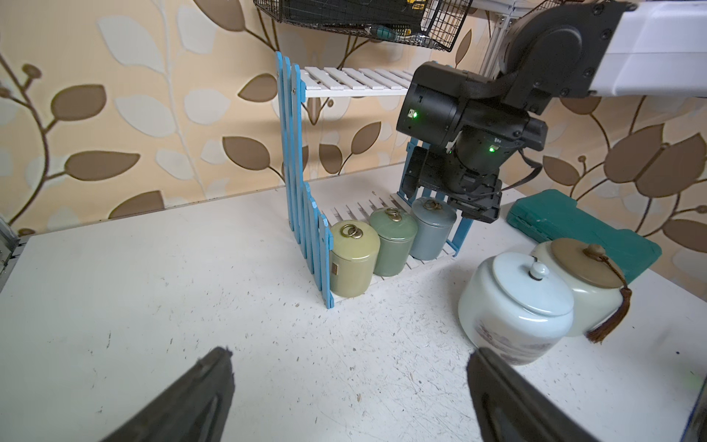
[request] i need the depth for the yellow-green canister @ (357, 241)
1: 0.163 meters 2: 0.347 meters
[reply] 2
[request] How far sideways must you move the gripper to be aligned with the green canister @ (394, 224)?
1: 0.065 meters to the left 2: 0.065 meters to the right
[reply] 2
[request] The green canister @ (394, 224): how far in front of the fingers, along the direction the hand points?
1: 0.183 meters 2: 0.430 meters 3: 0.119 meters 4: 0.280 meters
[reply] 4
[request] From the jaws, how far left or right is the yellow-green canister @ (357, 241) in meters?
[reply] 0.006 meters to the right
